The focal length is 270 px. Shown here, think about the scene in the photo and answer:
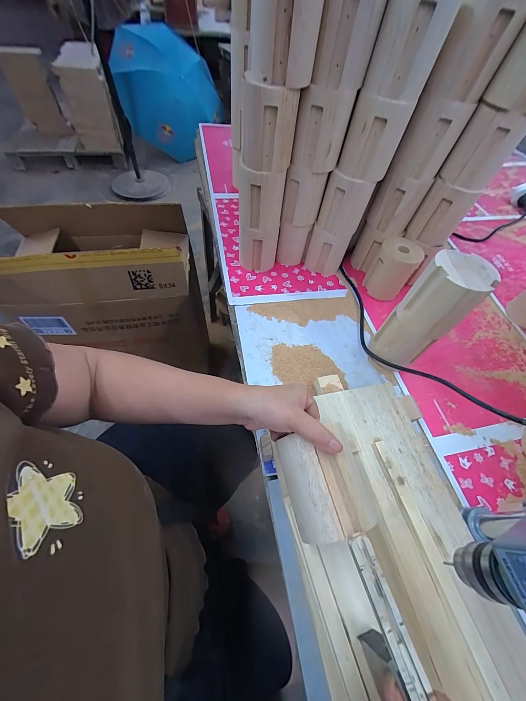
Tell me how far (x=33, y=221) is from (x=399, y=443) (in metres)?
0.995

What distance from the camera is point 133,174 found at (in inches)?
80.22

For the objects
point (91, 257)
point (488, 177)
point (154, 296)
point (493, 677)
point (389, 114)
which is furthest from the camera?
point (154, 296)

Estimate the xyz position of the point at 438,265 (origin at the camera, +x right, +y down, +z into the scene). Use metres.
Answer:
(0.220, -0.106, 0.337)

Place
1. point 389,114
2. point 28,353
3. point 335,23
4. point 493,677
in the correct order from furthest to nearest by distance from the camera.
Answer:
point 389,114 → point 335,23 → point 493,677 → point 28,353

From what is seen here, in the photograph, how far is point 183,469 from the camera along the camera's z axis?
1.476ft

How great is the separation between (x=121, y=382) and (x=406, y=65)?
52.1cm

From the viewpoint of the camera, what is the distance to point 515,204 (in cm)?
82.3

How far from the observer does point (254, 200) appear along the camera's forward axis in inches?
18.38

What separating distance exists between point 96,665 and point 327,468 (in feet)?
0.674

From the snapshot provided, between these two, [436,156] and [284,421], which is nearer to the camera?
[284,421]

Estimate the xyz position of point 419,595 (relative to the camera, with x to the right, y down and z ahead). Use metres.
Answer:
(0.164, 0.257, 0.282)

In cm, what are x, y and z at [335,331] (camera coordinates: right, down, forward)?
(14.0, -3.7, 52.1)

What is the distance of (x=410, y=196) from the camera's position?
48.0cm

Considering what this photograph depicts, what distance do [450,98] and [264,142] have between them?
266mm

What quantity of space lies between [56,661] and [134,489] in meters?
0.093

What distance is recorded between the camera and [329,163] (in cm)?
44.2

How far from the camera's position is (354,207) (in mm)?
478

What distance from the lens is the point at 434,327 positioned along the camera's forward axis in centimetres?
37.4

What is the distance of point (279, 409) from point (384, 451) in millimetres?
189

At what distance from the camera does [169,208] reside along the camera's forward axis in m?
0.731

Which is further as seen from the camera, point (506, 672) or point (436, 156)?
point (436, 156)
